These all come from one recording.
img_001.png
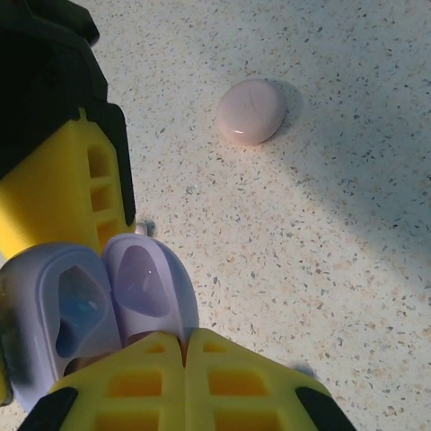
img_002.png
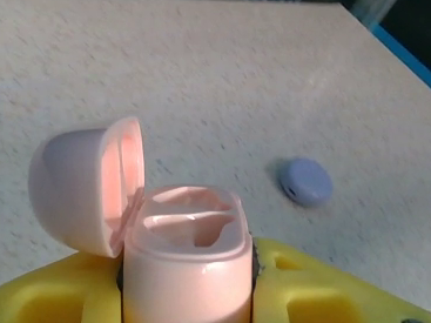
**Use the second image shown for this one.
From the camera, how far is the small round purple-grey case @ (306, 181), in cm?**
About 41.3 cm.

